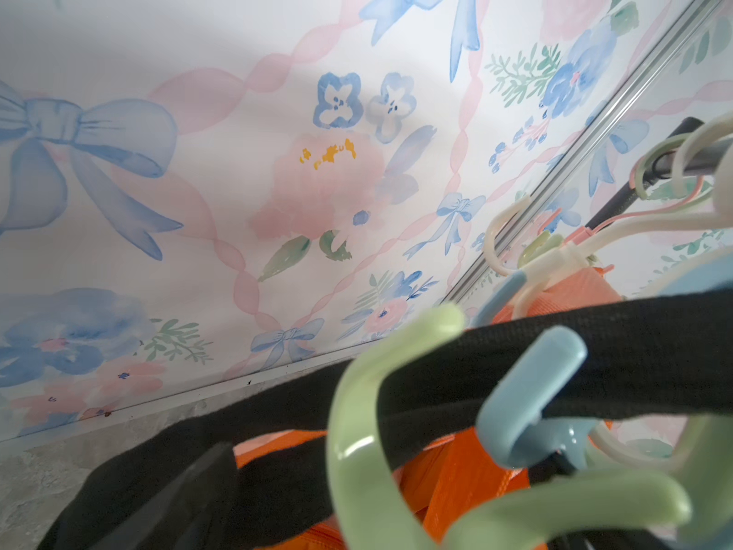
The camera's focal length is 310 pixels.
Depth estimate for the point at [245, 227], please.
I'd say 376 mm.
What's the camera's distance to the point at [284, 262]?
I'd say 451 mm.
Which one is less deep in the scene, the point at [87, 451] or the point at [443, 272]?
Should be the point at [87, 451].
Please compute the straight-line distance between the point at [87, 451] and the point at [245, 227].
Around 332 mm.
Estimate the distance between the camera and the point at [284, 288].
Its depth is about 489 mm.
